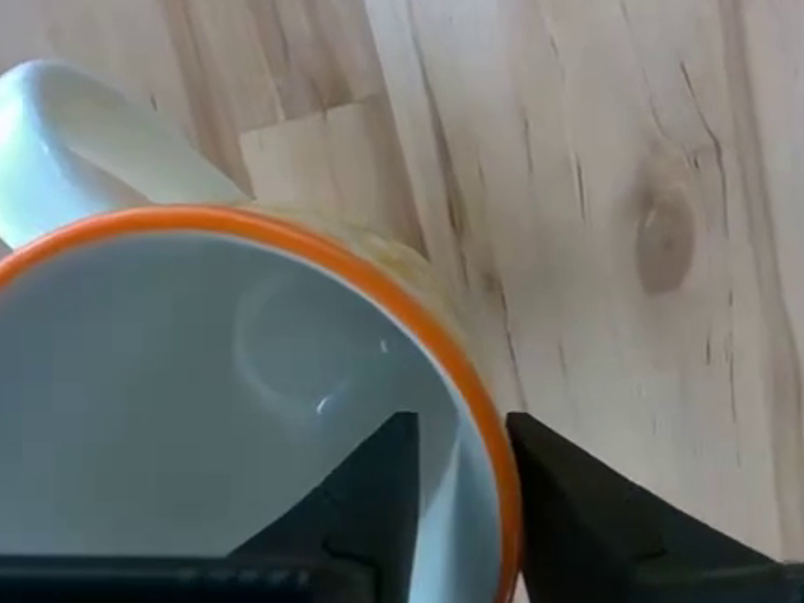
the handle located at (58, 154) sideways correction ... 59 mm left
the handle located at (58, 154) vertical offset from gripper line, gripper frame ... 51 mm up
